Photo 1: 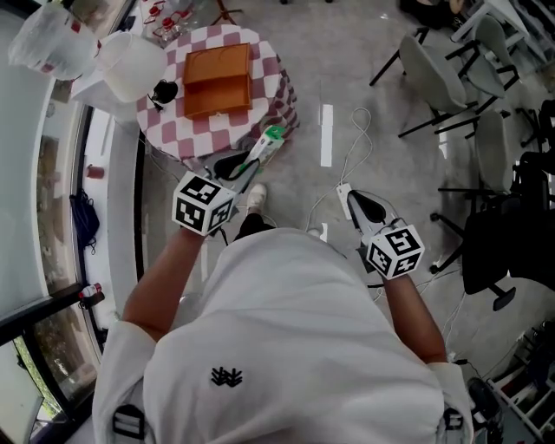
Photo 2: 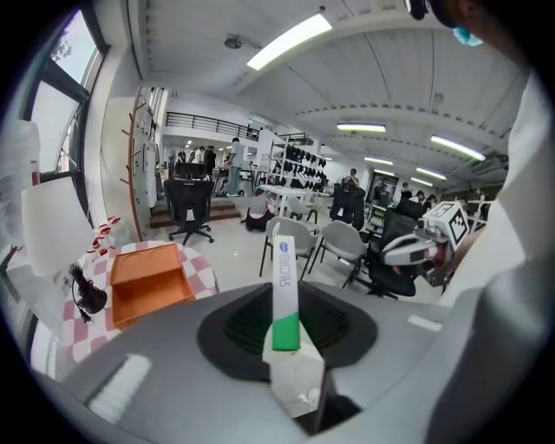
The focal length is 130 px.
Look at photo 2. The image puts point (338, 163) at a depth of 4.85 metres.
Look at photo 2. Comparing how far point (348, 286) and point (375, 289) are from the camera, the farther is point (348, 286).
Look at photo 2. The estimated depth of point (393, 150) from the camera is 3.11 metres.
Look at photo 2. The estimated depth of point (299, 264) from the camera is 1.65 metres.
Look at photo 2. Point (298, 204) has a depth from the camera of 1.91 metres.
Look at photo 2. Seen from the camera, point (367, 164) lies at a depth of 4.45 metres.
